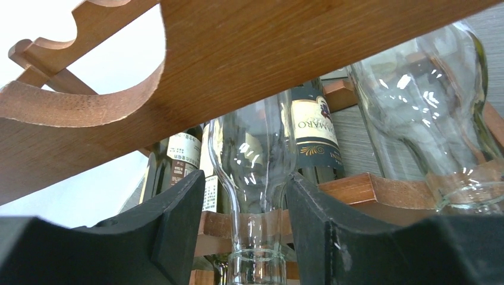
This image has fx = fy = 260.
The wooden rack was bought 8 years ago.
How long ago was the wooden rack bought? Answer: 8 years ago
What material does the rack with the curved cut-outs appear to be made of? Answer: The rack appears to be made of wood.
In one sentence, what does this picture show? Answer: A dark two-fingered gripper is positioned at the neck of a clear glass bottle in a wooden rack, with other bottles around it.
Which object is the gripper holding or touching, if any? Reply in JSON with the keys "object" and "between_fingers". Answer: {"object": "clear glass bottle", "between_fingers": true}
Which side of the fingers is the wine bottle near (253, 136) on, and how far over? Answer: 0.2 inches right.
